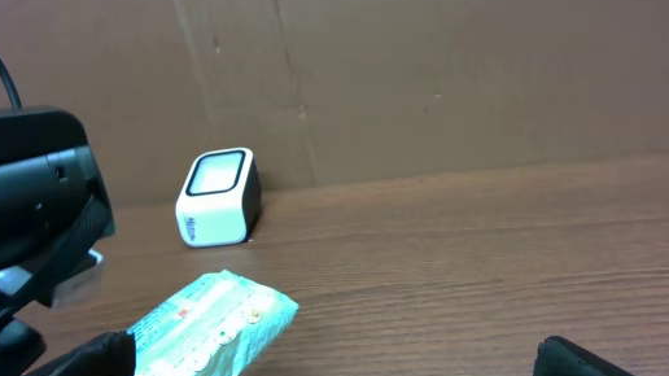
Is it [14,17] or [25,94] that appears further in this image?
[25,94]

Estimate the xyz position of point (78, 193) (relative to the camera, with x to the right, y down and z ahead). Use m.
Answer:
(-0.114, 0.003, 0.186)

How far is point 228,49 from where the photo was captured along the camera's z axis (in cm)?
59.3

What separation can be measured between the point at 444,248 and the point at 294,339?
18.4 centimetres

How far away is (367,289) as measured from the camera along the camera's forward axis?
40.1cm

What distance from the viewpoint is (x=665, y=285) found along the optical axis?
0.335m

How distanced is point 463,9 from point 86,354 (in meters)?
0.550

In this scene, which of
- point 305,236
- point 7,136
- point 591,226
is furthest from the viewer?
point 305,236

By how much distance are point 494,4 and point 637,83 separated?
0.675 ft

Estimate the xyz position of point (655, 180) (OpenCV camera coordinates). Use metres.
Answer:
(0.377, -0.008, 0.489)

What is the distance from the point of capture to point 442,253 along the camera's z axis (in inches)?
17.02

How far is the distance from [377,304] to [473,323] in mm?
86

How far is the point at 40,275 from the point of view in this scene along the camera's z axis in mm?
187

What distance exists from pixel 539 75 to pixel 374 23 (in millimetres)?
222

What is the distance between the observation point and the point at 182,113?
2.126ft

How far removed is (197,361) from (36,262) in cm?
8.6

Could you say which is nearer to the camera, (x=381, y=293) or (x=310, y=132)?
(x=381, y=293)

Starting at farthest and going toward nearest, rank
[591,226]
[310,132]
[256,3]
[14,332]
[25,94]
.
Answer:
[25,94] → [310,132] → [256,3] → [591,226] → [14,332]

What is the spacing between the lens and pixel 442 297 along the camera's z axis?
37.2 cm

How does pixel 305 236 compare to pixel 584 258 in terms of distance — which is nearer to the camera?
pixel 584 258

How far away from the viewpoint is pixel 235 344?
0.725 ft

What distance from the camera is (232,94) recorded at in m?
0.620

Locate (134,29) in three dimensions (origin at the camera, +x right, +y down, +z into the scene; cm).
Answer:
(-28.5, -22.6, 60.4)
